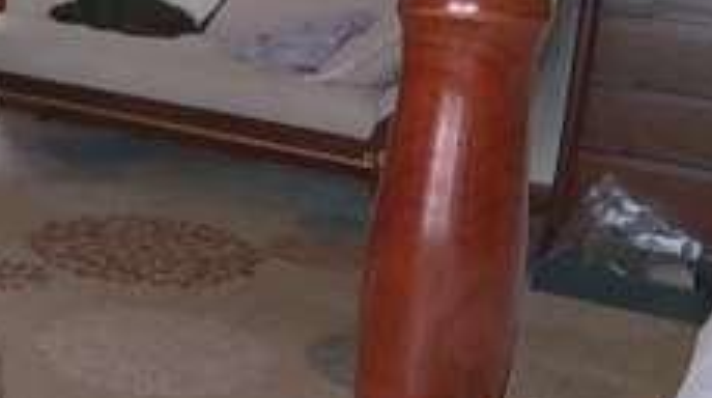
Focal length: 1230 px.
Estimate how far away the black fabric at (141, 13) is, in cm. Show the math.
Real span ≈ 41.4 cm
Opposite edges: (72, 0), (194, 23)
Span in pixels = √((194 − 72)² + (23 − 0)²) = 124 px
Distance = focal length × real span / span in pixels = 1230 × 41.4 / 124 = 410.7 cm
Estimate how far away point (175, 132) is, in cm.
339.3
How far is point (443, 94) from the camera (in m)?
0.691
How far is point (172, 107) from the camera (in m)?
3.374
